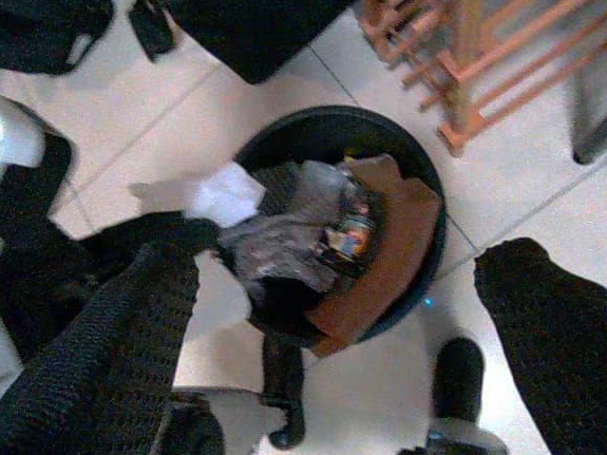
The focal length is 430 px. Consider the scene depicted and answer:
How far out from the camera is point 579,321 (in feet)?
0.226

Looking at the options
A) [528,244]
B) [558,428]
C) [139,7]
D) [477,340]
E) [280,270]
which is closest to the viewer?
[558,428]

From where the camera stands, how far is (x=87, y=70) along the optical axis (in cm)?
86.3

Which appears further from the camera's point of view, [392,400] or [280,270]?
[392,400]

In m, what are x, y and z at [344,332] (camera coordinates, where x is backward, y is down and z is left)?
(-0.377, 0.092, -0.036)

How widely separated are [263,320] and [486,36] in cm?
33.5

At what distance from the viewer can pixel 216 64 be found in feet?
2.477

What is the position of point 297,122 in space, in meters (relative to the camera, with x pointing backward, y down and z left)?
(-0.446, -0.109, 0.006)

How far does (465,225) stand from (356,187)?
0.224 metres

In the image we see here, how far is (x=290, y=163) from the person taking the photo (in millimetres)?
453

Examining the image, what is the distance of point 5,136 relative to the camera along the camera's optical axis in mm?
106

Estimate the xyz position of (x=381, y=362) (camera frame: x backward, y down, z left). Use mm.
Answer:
(-591, 187, -109)

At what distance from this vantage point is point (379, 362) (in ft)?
1.941

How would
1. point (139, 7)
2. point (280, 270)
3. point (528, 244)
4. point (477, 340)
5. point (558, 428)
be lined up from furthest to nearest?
point (139, 7)
point (477, 340)
point (280, 270)
point (528, 244)
point (558, 428)

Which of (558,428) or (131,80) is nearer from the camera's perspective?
(558,428)

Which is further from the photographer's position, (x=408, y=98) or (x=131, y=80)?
(x=131, y=80)

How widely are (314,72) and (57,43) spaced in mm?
536

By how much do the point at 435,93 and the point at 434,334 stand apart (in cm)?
33.7

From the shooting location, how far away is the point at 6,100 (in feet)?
0.379

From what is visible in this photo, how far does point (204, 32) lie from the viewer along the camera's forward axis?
0.589m

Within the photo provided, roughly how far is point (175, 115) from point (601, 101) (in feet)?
2.167

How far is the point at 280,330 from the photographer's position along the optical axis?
42.7cm

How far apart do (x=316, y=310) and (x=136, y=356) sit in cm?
39.2
